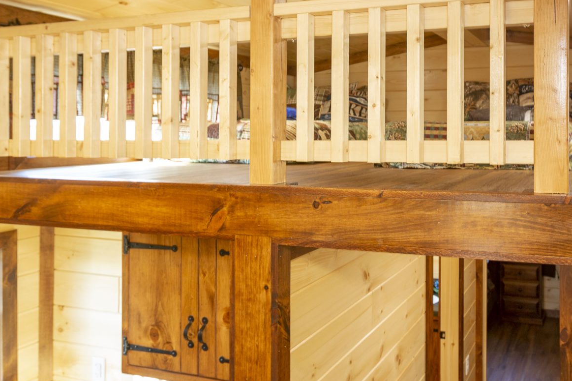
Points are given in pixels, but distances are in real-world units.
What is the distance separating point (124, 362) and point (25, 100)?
121 cm

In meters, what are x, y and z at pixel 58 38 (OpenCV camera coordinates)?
(-0.83, -0.59, 2.22)

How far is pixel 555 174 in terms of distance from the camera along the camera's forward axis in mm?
1286

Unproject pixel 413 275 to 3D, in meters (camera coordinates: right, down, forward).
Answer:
(0.76, 0.49, 3.28)

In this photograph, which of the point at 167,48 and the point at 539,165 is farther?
the point at 167,48

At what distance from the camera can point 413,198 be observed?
1.48m

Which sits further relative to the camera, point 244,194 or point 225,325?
point 225,325

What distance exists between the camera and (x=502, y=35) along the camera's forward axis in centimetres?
129

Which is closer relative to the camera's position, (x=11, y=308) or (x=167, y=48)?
(x=167, y=48)

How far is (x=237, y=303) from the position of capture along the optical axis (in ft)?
5.90

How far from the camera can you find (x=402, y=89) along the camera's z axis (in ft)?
15.6

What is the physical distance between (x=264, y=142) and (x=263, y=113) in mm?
86

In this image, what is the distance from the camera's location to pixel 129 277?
2673 millimetres

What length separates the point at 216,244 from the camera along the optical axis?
93.8 inches

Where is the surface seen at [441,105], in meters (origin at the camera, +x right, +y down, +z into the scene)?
(1.32, -0.71, 4.46)

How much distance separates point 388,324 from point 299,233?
145 cm

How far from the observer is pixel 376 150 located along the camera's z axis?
152 centimetres

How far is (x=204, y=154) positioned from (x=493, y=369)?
494cm

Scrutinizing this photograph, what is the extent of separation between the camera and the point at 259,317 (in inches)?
69.2

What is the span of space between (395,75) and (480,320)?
2389mm

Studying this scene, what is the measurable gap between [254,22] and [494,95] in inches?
29.3

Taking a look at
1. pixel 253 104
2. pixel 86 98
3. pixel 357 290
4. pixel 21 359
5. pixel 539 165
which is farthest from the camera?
pixel 21 359

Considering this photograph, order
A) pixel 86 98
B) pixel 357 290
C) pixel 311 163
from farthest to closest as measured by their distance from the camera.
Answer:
pixel 311 163 → pixel 357 290 → pixel 86 98
